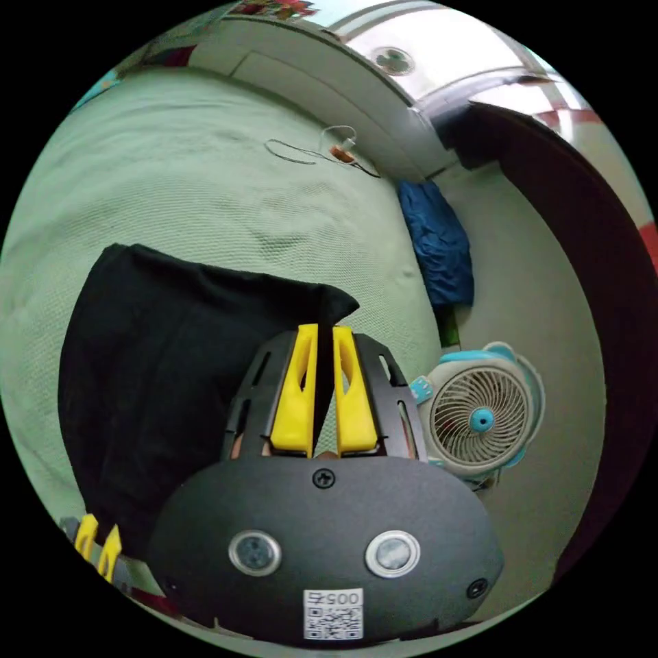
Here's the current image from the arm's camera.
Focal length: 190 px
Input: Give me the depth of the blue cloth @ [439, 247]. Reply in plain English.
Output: The distance from the camera to the blue cloth @ [439, 247] is 0.647 m.
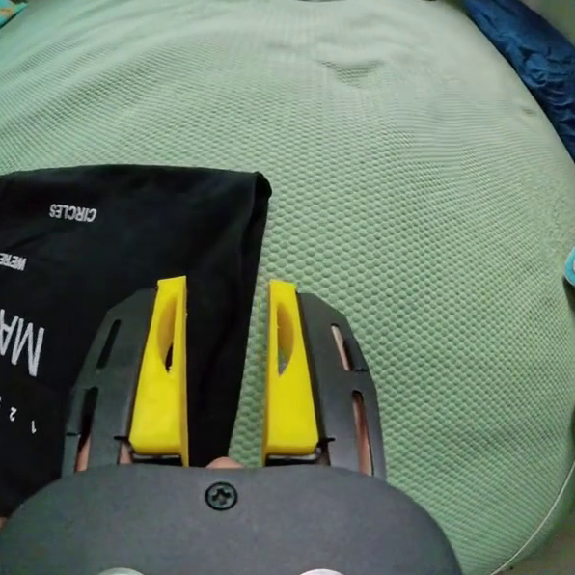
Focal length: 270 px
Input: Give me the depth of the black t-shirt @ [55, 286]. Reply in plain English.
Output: The distance from the camera to the black t-shirt @ [55, 286] is 0.168 m.
